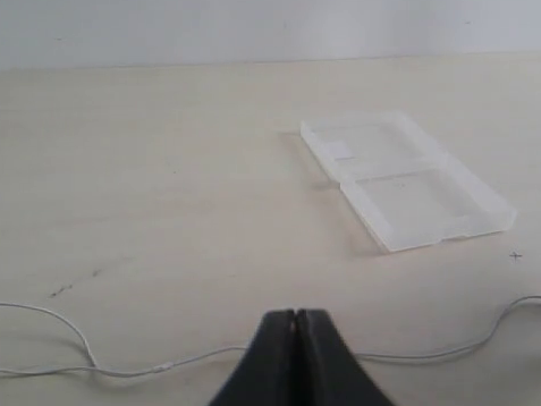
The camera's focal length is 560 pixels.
Find the real distance, not the image one, between pixel (x=159, y=341) and pixel (x=347, y=119). Give it in cm.
Approx. 32.6 cm.
So how far away from us is pixel (x=370, y=347) in this picture? Give it in cm.
Approx. 33.7 cm.
How far away does pixel (x=242, y=9) sit from the point where this was shot? Give it in cm.
Approx. 64.1 cm.
